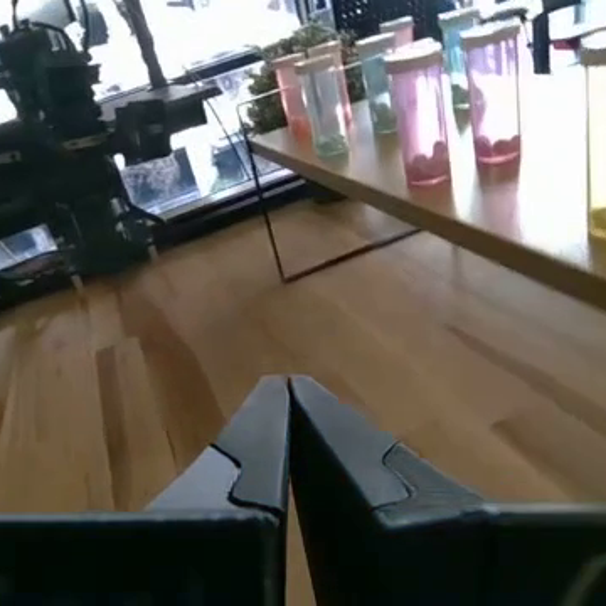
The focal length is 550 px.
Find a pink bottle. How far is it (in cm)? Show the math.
Pixel: (416, 64)
Edges: (412, 45), (424, 186)
Apparent size = sqrt((424 - 412)^2 + (186 - 45)^2) = 142 px
Real size: about 6.5 cm
Depth = focal length * real size / apparent size = 550 * 6.5 / 142 = 25.2 cm
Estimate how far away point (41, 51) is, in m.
0.548
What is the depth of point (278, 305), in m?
0.520
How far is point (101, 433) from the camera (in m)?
0.416
